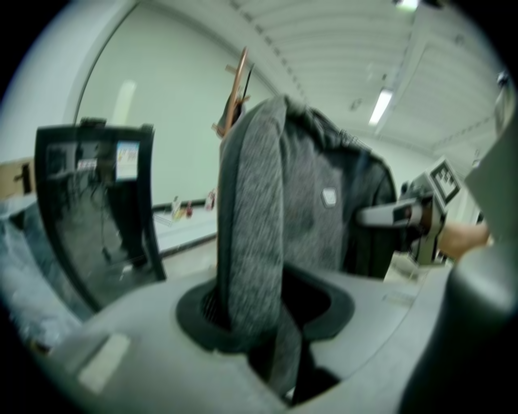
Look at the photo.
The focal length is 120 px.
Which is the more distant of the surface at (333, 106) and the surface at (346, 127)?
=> The surface at (346, 127).
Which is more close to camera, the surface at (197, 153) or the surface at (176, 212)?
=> The surface at (176, 212).
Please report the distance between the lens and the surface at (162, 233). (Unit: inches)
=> About 38.3 inches.
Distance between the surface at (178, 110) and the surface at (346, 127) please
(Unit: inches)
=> About 142.1 inches.
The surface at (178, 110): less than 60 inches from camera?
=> Yes.
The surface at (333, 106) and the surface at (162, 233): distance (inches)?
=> About 151.9 inches.
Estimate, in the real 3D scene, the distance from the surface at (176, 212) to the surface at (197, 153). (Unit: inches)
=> About 27.3 inches.
